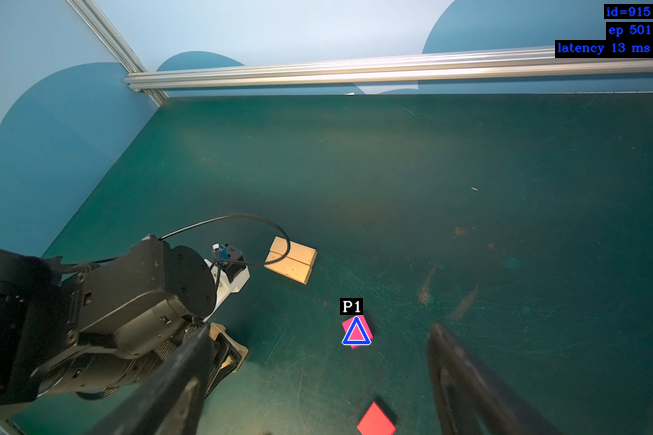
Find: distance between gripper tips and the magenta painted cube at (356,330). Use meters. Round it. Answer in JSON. {"value_m": 0.25}
